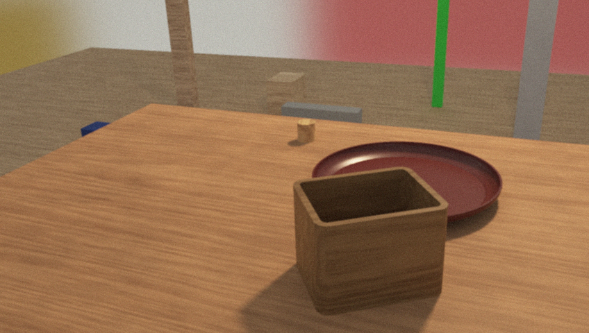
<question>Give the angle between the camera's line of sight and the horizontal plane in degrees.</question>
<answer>23 degrees</answer>
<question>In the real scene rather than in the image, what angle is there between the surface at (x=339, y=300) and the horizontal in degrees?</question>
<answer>90 degrees</answer>
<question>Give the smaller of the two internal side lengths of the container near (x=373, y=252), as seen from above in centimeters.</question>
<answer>8 centimeters</answer>
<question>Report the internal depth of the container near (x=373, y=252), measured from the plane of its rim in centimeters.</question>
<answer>8 centimeters</answer>
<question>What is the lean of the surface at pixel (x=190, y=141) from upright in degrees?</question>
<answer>90 degrees</answer>
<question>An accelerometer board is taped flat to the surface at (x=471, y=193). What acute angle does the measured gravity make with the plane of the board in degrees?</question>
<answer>90 degrees</answer>
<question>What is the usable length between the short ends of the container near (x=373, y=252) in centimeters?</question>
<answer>10 centimeters</answer>
